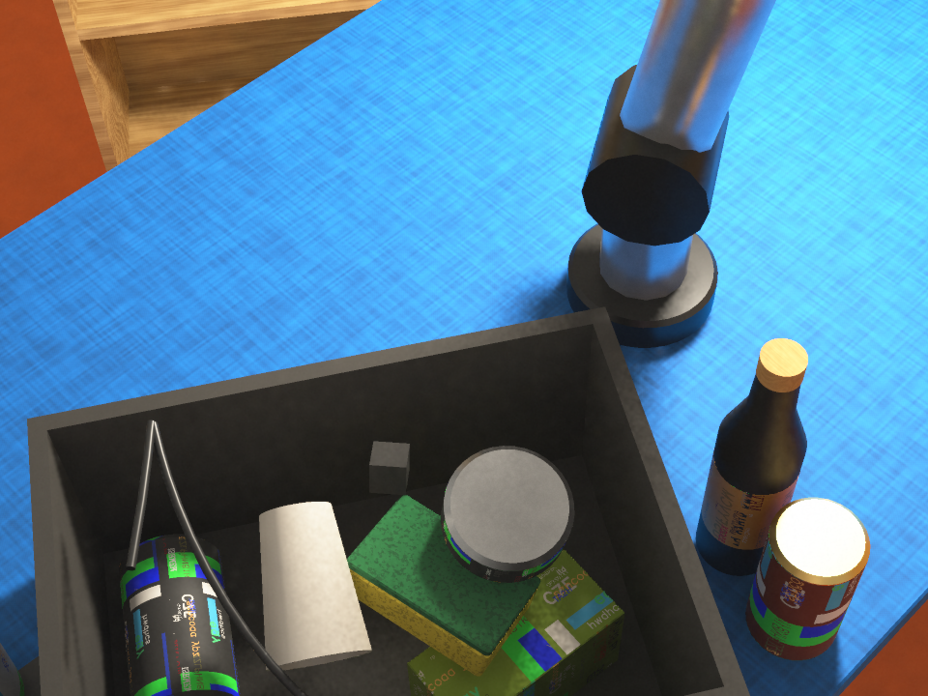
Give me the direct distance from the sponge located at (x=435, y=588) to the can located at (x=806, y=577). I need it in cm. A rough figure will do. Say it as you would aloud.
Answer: twenty-four centimetres
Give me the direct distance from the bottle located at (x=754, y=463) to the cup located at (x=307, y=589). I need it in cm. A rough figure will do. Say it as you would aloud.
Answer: thirty centimetres
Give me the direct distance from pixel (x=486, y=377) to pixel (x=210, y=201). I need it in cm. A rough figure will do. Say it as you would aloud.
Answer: forty-one centimetres
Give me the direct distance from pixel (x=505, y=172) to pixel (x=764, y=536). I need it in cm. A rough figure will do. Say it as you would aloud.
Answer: forty-six centimetres
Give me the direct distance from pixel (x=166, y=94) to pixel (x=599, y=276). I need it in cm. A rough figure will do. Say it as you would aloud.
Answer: one hundred eighteen centimetres
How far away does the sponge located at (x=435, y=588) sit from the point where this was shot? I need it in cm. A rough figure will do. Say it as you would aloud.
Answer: ninety-one centimetres
